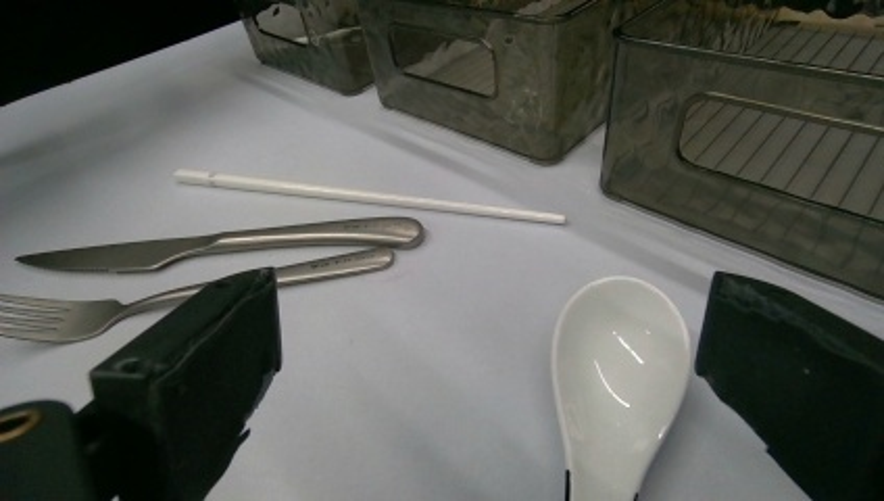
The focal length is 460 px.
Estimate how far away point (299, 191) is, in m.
0.263
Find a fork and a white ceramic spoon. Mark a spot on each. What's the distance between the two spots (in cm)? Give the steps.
Fork: pixel (128, 307), depth ≈ 21.1 cm
White ceramic spoon: pixel (620, 366), depth ≈ 14.5 cm
Difference in the image plane ≈ 20.4 cm
Depth difference = 21.1 − 14.5 = 6.6 cm
Distance = √(difference in the image plane² + depth difference²) = √(20.4² + 6.6²) = 21.4 cm
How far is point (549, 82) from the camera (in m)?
0.215
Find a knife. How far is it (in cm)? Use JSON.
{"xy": [224, 245], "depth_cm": 23.2}
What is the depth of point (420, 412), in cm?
15.6
